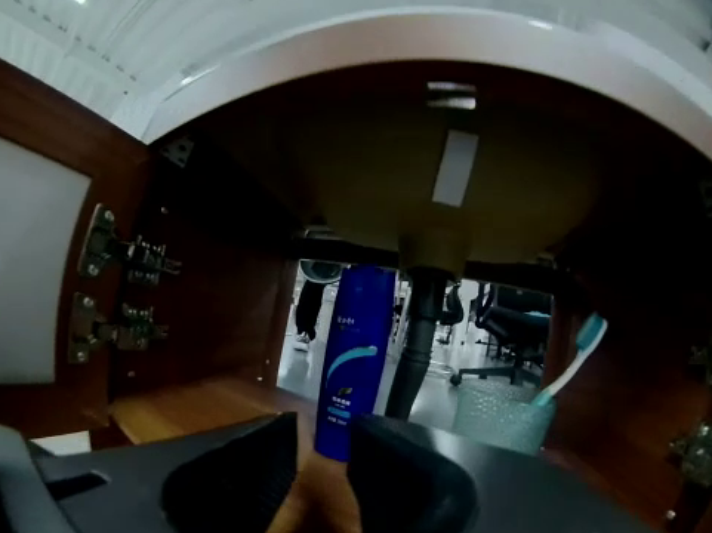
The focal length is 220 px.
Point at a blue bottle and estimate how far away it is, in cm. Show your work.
Position in the image: (354, 357)
Edge pixels: (324, 357), (382, 368)
Size in pixels = sqrt((382 - 324)^2 + (368 - 357)^2) = 59 px
Physical size: about 5.3 cm
Depth = focal length * physical size / size in pixels = 220 * 5.3 / 59 = 19.8 cm
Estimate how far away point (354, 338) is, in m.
0.190
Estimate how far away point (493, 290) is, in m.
1.276
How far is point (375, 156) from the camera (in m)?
0.178
